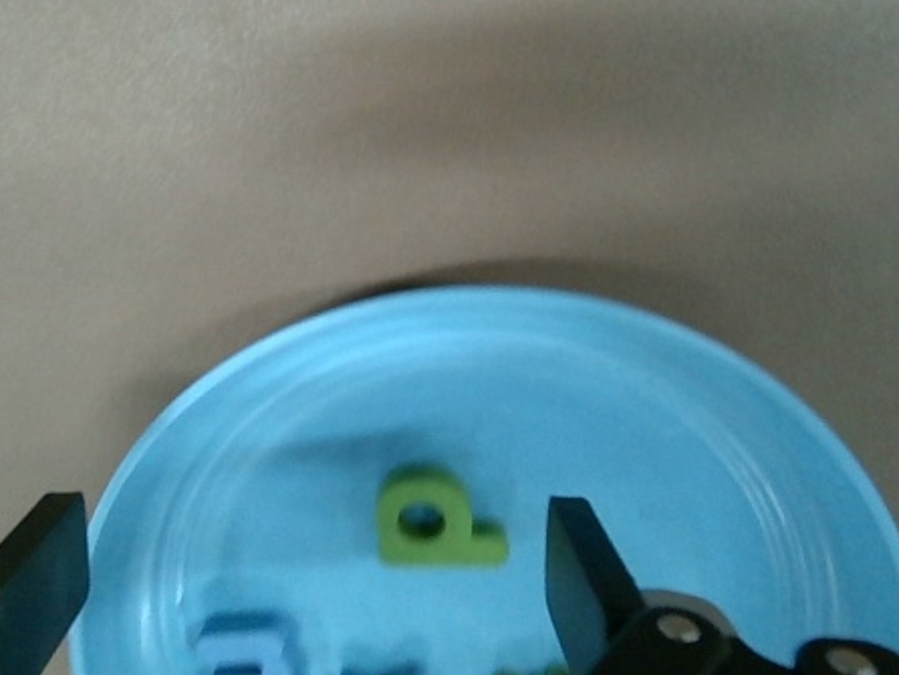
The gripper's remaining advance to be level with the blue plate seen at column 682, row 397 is 0.020 meters.
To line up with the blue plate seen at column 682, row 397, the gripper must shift right.
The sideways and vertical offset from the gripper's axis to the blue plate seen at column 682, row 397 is 0.084 meters right and 0.025 meters up.
